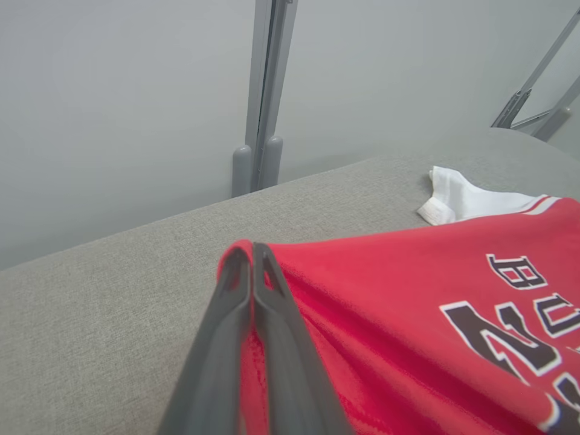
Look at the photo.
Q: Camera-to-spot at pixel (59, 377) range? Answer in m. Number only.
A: 0.152
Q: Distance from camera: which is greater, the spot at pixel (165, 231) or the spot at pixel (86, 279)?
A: spot at pixel (165, 231)
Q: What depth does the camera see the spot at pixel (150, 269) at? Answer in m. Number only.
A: 0.219
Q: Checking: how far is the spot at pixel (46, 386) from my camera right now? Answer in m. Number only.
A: 0.147
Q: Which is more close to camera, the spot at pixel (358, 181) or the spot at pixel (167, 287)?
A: spot at pixel (167, 287)
